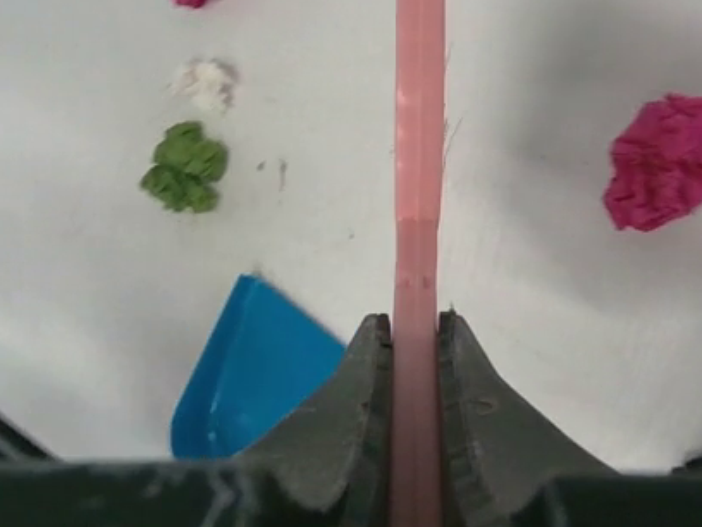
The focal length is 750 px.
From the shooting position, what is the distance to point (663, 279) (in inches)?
11.26

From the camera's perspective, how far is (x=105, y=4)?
493 millimetres

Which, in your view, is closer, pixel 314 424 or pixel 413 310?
pixel 314 424

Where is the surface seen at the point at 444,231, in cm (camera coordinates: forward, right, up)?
(34.5, 4.5, 1.5)

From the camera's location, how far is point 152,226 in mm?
468

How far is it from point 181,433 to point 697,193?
0.299 meters

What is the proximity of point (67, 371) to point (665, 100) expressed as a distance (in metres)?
0.420

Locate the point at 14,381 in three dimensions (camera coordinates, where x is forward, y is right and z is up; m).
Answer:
(0.559, -0.239, -0.084)

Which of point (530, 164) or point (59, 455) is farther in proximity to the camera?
point (59, 455)

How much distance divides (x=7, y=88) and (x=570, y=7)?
42.8 centimetres

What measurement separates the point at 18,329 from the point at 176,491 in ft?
1.868

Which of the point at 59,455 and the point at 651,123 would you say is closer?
the point at 651,123

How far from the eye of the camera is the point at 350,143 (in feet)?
1.239

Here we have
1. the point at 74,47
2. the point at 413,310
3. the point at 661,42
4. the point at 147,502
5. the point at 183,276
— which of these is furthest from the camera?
the point at 74,47

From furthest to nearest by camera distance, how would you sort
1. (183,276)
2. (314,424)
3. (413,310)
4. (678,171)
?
(183,276), (678,171), (413,310), (314,424)

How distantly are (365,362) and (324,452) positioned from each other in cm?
3.2

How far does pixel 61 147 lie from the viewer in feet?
1.716

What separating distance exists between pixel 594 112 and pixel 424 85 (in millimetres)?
197

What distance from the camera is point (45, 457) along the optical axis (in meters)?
0.539

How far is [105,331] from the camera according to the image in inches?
19.52

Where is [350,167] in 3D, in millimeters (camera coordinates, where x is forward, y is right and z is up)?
(378, 1, 49)

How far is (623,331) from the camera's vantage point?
0.296 m

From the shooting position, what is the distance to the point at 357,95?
37.4 cm
